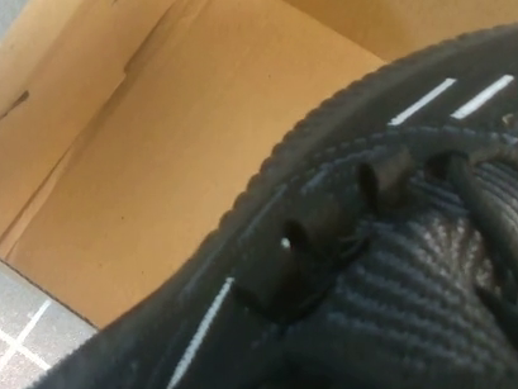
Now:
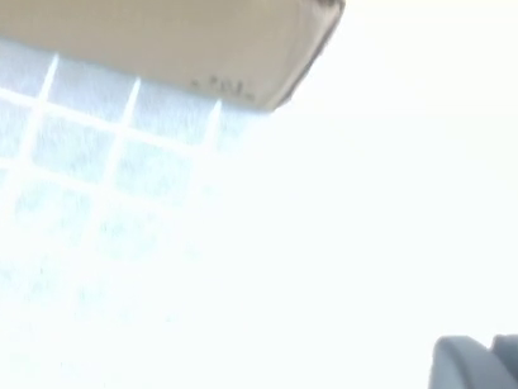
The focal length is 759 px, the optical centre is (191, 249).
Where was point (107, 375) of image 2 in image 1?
out of view
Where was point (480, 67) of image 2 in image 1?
out of view
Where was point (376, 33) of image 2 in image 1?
out of view
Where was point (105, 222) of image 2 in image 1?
out of view
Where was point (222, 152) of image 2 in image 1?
out of view
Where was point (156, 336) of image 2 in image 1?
out of view
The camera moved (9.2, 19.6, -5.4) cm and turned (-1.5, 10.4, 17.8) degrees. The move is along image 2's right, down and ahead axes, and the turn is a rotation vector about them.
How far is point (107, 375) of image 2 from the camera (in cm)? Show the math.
Match in image 1: out of view, so can't triangulate
Depth by eye ~ 40.0 cm
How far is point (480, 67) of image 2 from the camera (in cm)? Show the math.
Match in image 1: out of view, so can't triangulate
Depth by eye ~ 47.2 cm
